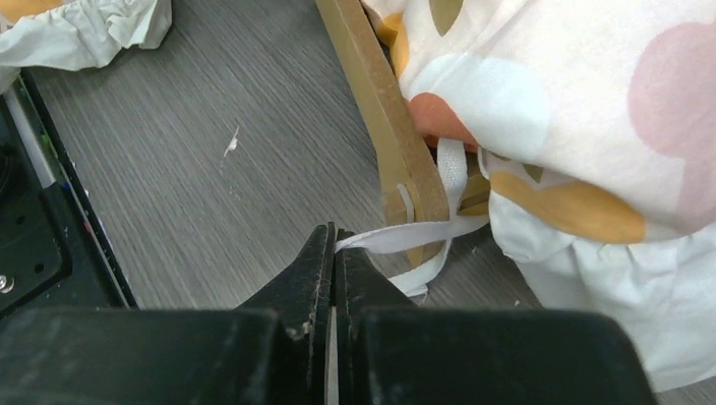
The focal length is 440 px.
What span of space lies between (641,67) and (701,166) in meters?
0.028

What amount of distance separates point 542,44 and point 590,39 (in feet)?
0.036

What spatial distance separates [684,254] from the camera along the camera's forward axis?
13.0 centimetres

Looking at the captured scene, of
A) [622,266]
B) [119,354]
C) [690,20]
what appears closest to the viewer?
[119,354]

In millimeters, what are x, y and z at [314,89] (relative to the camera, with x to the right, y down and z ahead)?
(-30, -79, 302)

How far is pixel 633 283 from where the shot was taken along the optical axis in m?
0.134

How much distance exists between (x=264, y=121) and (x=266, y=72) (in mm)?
42

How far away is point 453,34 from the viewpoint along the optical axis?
135 millimetres

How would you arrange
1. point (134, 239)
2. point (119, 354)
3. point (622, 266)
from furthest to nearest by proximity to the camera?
point (134, 239) → point (622, 266) → point (119, 354)

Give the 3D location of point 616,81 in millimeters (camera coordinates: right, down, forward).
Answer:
(63, -30, 108)

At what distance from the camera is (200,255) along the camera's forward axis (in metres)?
0.265

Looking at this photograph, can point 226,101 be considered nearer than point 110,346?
No

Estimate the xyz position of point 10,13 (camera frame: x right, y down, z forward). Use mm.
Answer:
(-254, -138, 305)

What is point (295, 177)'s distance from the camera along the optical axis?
0.278 metres

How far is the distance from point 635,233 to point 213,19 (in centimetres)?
32.6

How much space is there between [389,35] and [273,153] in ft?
0.461

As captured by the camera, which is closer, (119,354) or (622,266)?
(119,354)

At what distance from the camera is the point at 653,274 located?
130 mm

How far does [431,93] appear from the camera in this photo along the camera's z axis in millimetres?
139

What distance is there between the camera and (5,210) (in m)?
0.279

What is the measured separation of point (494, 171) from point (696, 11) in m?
0.061

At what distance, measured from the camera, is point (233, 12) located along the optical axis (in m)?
0.339

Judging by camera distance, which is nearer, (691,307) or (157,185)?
(691,307)
